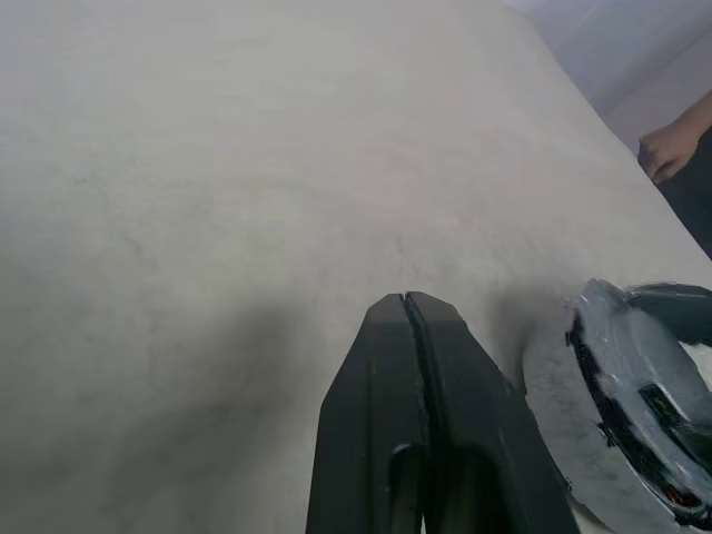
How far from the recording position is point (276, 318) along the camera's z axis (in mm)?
139

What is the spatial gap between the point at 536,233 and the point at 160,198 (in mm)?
216

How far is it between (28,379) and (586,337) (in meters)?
0.171

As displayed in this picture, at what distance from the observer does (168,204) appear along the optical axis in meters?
0.141

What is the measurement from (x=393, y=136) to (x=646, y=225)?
33.0cm

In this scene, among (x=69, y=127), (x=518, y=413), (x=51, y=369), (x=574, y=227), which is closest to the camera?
(x=518, y=413)

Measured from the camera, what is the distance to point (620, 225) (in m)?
0.375

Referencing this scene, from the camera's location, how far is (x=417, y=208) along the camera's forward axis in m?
0.209

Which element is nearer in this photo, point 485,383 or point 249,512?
point 485,383

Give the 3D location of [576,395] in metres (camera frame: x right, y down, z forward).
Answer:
(0.080, 0.045, 0.155)

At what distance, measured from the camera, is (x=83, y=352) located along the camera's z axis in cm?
10.8

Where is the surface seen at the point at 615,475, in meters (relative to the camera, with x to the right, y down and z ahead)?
(0.090, 0.071, 0.148)

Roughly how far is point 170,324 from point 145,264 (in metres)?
0.020

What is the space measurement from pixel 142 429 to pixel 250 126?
0.404 feet

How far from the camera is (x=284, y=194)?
169mm

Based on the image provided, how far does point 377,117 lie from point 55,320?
181mm

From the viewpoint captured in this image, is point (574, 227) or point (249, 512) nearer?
point (249, 512)

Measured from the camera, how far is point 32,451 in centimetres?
9.3

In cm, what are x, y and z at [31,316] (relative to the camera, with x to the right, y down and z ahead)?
(-7.9, 1.2, 10.6)

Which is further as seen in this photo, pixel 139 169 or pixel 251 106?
pixel 251 106

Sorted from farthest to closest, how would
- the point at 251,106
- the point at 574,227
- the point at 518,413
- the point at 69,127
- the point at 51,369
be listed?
the point at 574,227 > the point at 251,106 > the point at 69,127 > the point at 51,369 > the point at 518,413

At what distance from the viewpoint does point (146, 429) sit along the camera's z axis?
105mm

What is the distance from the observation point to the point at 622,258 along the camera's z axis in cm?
33.6
